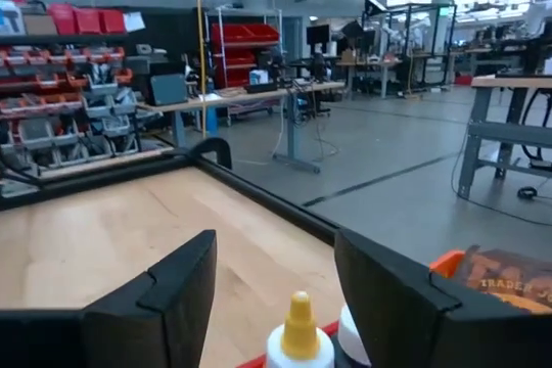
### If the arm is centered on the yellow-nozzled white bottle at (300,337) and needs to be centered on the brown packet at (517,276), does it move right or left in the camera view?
Right

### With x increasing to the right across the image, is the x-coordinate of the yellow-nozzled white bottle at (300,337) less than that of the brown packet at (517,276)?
Yes

